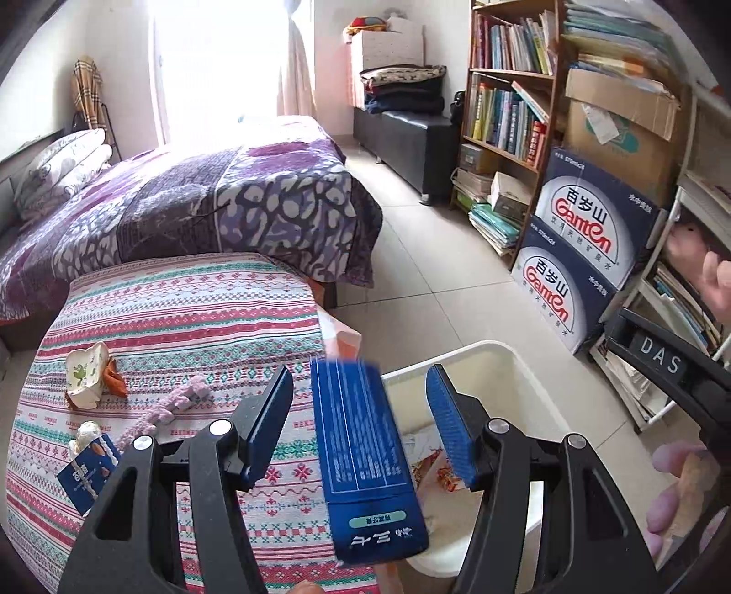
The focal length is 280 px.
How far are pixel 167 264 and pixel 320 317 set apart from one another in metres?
0.340

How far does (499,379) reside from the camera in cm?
33.5

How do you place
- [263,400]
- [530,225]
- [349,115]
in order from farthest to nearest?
[349,115] > [530,225] > [263,400]

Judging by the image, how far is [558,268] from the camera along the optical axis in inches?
25.36

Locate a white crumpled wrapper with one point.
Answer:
[87, 375]

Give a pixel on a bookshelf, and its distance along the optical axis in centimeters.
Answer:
(507, 114), 73.7 centimeters

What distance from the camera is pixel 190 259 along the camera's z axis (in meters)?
0.459

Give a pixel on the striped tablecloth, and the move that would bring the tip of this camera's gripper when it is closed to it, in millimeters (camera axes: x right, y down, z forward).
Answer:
(183, 311), offset (-256, -22, 220)

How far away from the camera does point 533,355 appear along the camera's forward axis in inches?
24.86

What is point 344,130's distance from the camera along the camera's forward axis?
218.1 centimetres

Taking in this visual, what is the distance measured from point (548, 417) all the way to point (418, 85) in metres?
1.858

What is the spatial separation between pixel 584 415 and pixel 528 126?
85.2 centimetres

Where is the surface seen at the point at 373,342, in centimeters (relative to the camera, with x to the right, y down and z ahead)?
(3.2, 9.6, 66.9)

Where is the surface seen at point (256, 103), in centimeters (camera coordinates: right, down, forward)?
(-91.6, -175.9, 190.8)

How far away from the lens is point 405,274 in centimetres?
86.0

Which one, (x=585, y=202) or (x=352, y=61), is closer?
(x=585, y=202)

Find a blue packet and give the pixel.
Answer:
(87, 480)

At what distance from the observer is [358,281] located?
59.5cm

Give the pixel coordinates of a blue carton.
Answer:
(366,457)

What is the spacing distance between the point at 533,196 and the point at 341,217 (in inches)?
24.15

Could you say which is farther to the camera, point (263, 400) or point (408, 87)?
point (408, 87)

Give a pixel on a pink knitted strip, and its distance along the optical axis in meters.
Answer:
(169, 407), 0.243 meters

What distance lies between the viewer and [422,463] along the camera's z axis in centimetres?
39.8
